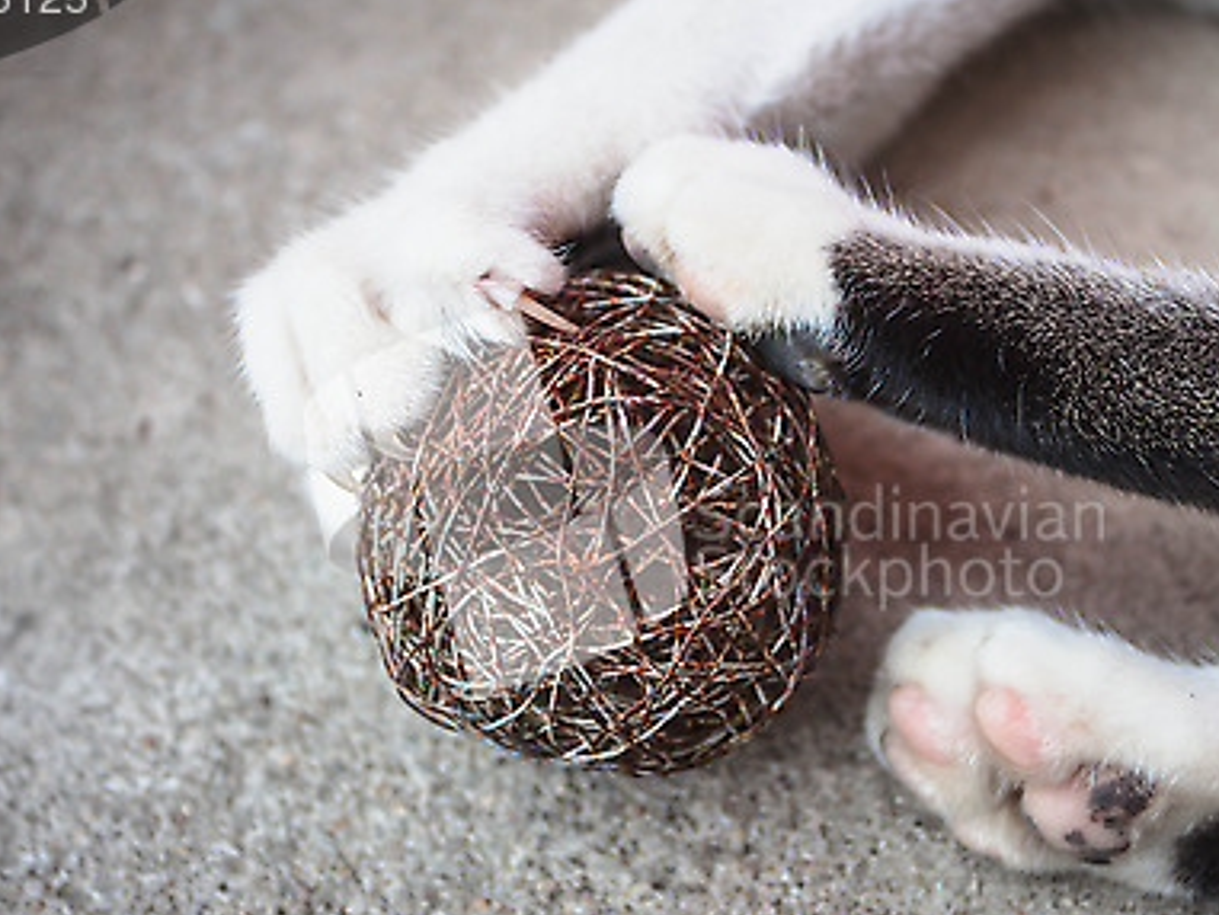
Input: Grasp planning: width of the woven twine ball at (603,535) in centimeters?
Output: 6.2
